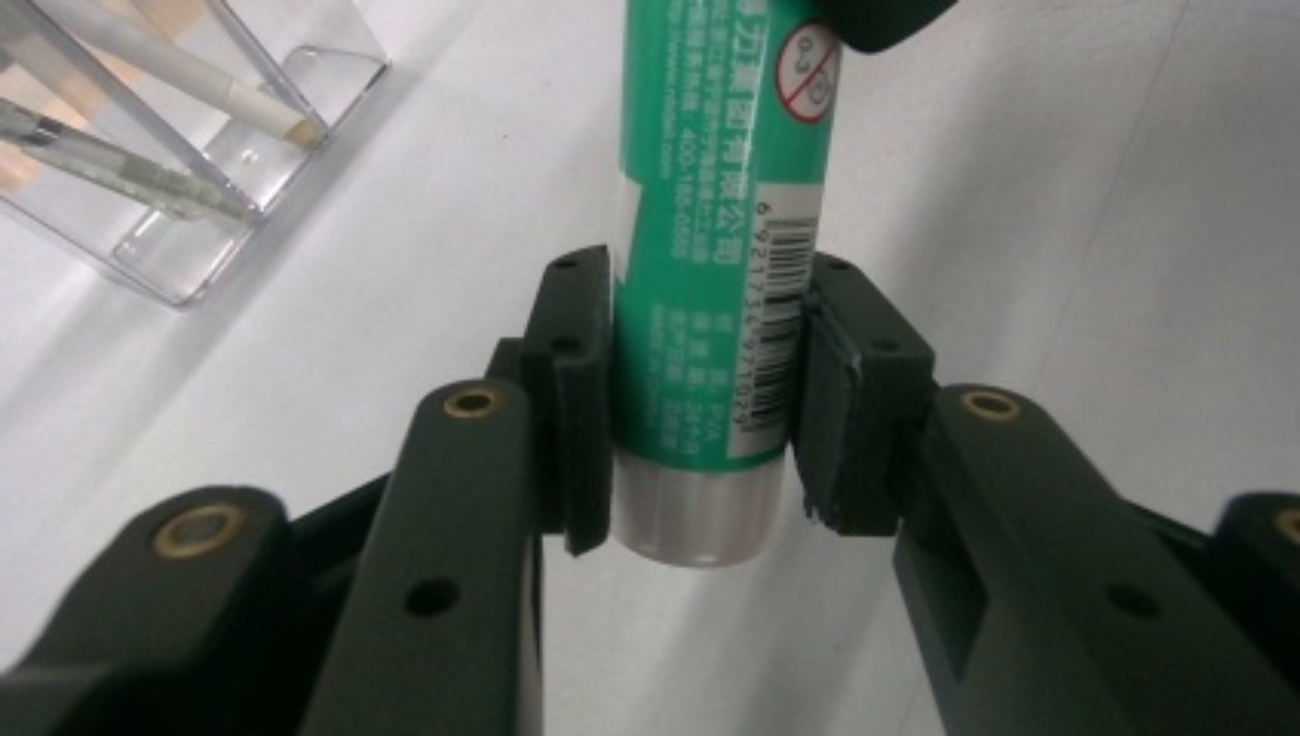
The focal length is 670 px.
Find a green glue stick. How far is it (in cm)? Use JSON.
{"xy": [734, 59], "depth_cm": 8.0}
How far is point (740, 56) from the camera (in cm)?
8.0
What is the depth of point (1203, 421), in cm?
13.8
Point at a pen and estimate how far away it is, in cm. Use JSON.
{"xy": [170, 191], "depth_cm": 21.0}
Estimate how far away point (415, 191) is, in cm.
22.8
